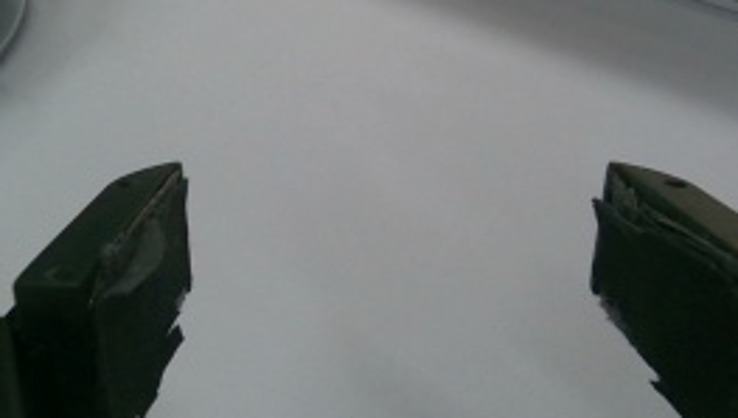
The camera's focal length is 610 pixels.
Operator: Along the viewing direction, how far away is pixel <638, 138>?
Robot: 0.22 metres
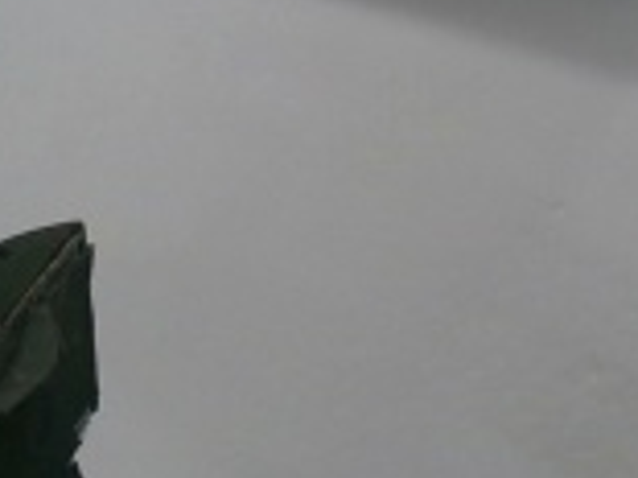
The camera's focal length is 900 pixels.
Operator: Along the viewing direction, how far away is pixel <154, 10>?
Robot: 0.25 metres
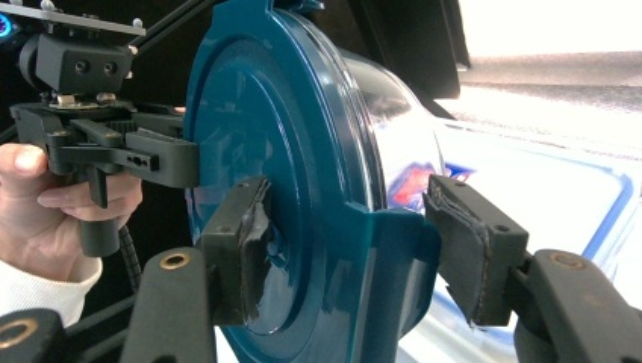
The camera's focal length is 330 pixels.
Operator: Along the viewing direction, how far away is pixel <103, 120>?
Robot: 0.23 metres
